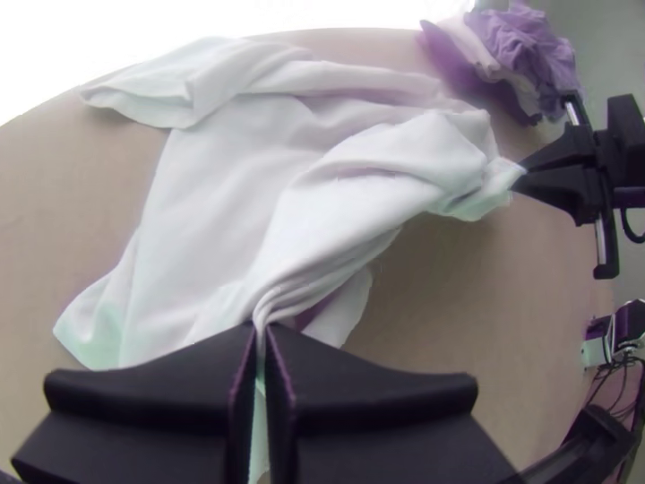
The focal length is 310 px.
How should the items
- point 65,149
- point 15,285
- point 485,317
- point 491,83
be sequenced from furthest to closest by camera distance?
1. point 491,83
2. point 485,317
3. point 65,149
4. point 15,285

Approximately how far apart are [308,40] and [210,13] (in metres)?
0.164

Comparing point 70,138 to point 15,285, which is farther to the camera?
point 70,138

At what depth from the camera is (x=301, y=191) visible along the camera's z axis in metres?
0.177

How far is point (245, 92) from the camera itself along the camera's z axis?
26.7 cm

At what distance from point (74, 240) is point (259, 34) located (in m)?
0.334

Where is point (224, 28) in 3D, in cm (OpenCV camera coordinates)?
(-12.2, -30.7, 34.7)

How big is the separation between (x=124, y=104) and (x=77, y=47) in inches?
10.39

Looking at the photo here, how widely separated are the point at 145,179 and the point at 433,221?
278 millimetres

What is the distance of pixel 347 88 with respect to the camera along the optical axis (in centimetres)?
28.9

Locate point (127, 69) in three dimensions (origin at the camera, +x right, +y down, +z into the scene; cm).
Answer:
(-20.5, -19.8, 25.3)

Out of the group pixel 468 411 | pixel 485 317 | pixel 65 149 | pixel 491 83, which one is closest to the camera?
pixel 468 411

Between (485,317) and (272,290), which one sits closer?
(272,290)

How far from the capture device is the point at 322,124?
0.892 ft

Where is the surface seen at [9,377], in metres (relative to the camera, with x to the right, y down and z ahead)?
(-0.235, 0.109, 0.127)

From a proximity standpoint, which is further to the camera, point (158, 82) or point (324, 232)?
point (158, 82)

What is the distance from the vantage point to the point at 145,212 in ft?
0.686

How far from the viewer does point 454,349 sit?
0.269m

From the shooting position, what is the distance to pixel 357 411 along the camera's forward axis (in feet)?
0.130

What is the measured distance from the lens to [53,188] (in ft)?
0.620

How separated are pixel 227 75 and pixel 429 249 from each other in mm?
255

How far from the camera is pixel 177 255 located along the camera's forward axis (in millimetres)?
194

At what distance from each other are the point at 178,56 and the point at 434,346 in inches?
15.79
